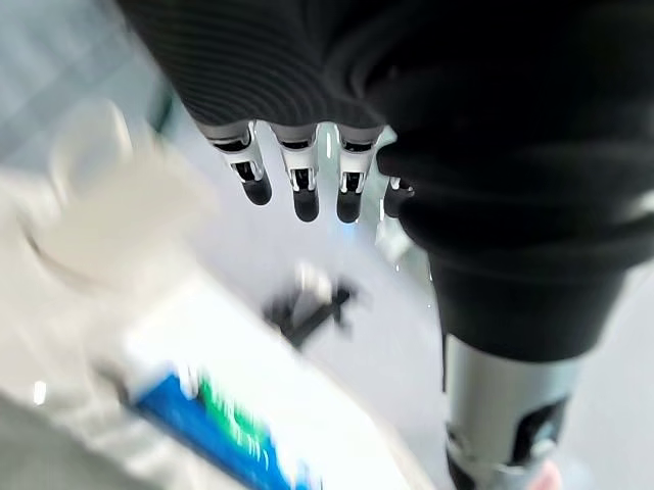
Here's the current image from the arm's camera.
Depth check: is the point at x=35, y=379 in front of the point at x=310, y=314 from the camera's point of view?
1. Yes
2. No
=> 1.
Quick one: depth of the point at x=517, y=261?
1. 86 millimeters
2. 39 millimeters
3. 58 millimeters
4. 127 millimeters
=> 3.
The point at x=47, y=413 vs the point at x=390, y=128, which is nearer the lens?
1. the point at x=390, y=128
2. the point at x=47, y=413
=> 1.
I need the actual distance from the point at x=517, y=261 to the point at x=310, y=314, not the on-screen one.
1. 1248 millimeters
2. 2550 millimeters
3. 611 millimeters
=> 3.
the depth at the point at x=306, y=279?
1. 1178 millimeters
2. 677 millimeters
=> 2.
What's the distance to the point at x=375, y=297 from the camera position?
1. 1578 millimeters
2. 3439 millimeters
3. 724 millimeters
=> 3.
